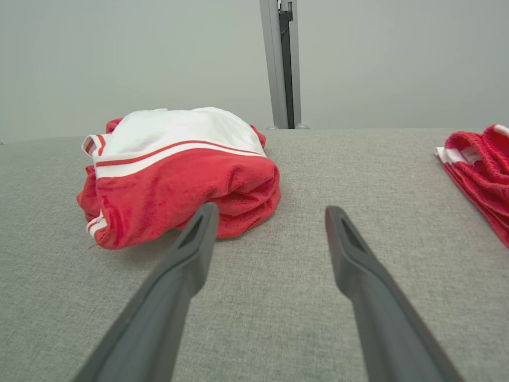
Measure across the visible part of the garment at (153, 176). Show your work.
Actual span: about 15.4 cm
Edge pixels: (85, 184), (275, 164)
Apparent span = sqrt((275 - 85)^2 + (184 - 164)^2) = 191 px
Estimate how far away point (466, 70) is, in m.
0.544
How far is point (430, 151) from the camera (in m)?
0.295
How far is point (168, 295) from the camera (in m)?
0.068
